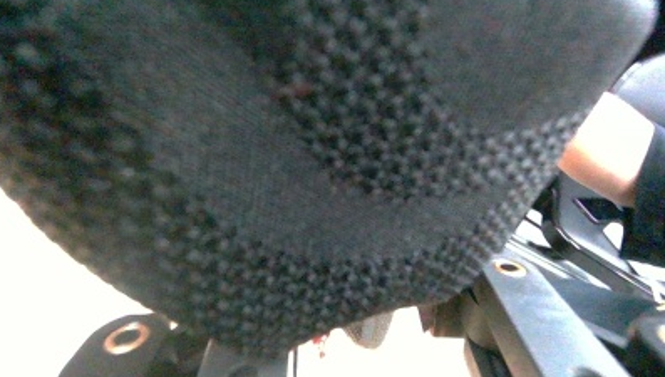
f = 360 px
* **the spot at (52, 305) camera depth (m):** 0.210
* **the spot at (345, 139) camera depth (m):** 0.049
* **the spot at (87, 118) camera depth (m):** 0.042
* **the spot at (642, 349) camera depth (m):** 0.060
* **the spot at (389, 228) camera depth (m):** 0.058
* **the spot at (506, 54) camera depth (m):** 0.048
